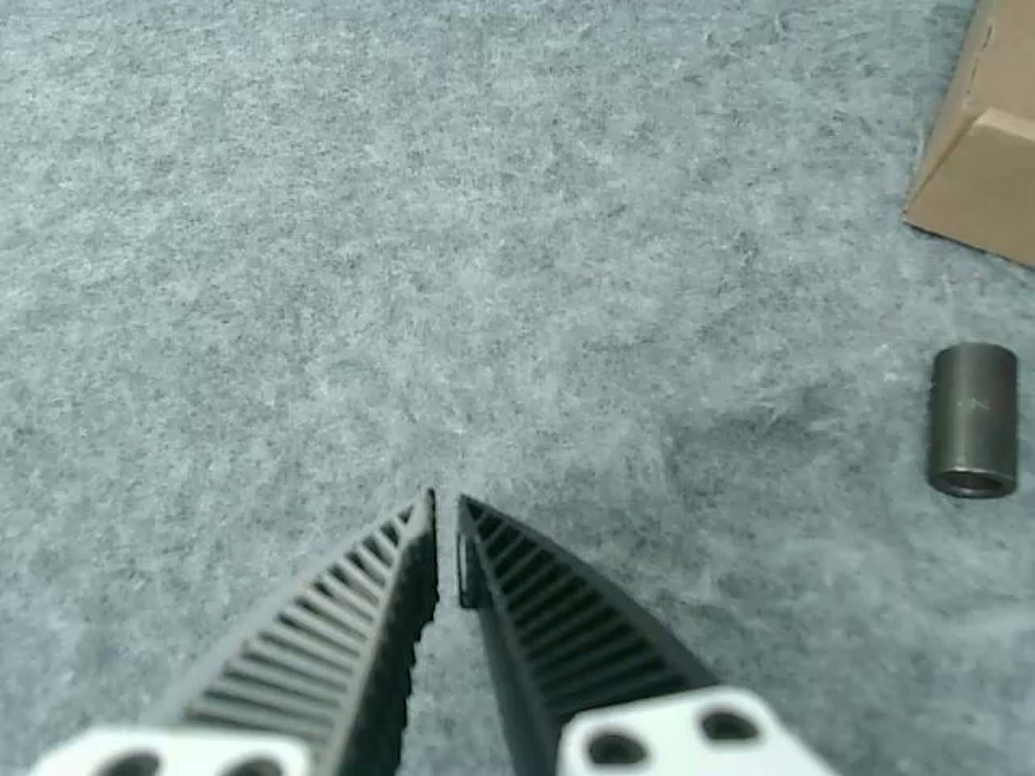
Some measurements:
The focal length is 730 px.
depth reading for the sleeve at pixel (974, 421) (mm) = 165
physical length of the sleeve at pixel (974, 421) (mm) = 36
